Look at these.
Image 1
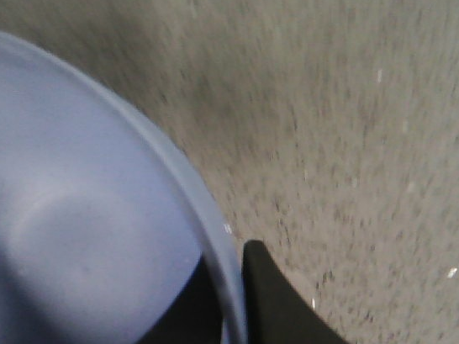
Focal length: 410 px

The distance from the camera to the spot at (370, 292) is 25.4 cm.
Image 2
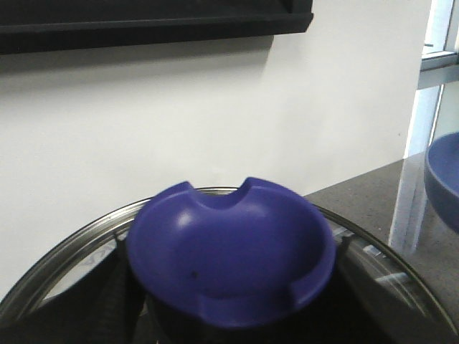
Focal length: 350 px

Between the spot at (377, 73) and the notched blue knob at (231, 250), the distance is 58.9 cm.
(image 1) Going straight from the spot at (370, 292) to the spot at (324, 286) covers 2.7 cm.
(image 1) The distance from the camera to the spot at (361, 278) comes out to 25.5 cm.
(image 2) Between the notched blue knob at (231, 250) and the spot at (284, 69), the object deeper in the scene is the spot at (284, 69).
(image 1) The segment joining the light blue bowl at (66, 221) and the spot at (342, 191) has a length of 17.0 cm.
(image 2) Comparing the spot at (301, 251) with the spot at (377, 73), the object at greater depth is the spot at (377, 73).
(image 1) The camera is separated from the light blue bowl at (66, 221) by 15.5 cm.
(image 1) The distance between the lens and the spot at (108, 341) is 15.2 cm.
